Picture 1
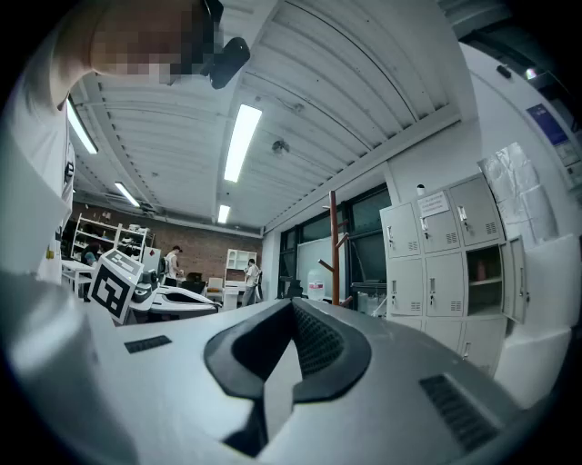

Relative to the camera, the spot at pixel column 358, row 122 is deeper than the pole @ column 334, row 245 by 0.66 metres.
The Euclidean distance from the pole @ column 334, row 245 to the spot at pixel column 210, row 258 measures 4.66 metres.
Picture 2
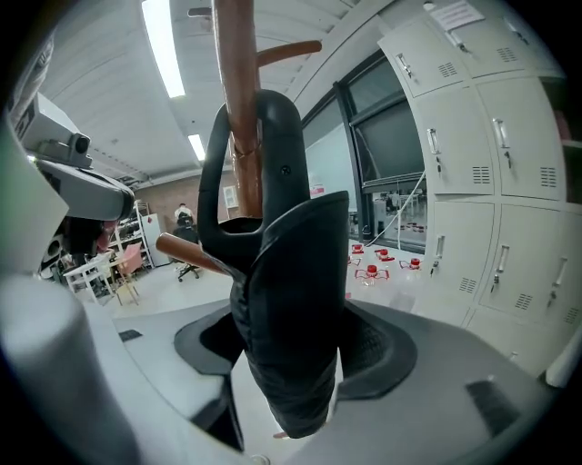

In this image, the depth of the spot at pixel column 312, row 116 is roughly 2.04 metres.
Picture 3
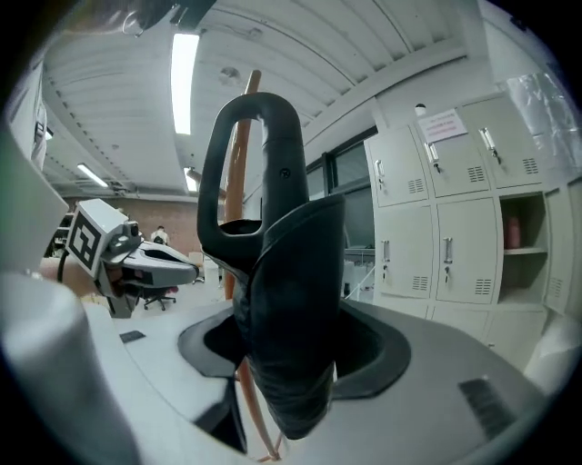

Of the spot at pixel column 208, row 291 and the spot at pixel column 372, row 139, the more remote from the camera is the spot at pixel column 208, row 291.
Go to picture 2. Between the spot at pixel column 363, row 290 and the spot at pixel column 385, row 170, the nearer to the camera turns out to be the spot at pixel column 363, row 290.
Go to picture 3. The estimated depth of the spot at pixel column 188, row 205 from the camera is 3.70 metres.
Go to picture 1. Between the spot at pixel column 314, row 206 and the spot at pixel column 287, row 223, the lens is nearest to the spot at pixel column 314, row 206.
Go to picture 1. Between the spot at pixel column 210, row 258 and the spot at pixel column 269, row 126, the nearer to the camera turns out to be the spot at pixel column 269, row 126.
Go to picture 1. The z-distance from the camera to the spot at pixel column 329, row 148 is 1.72 metres.
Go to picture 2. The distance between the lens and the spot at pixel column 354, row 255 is 1.15 metres.
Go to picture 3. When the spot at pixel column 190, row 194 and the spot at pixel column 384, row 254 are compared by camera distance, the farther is the spot at pixel column 190, row 194.
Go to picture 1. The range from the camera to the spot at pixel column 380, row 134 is 1.37 metres.
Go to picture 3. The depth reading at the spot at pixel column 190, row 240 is 3.69 metres.
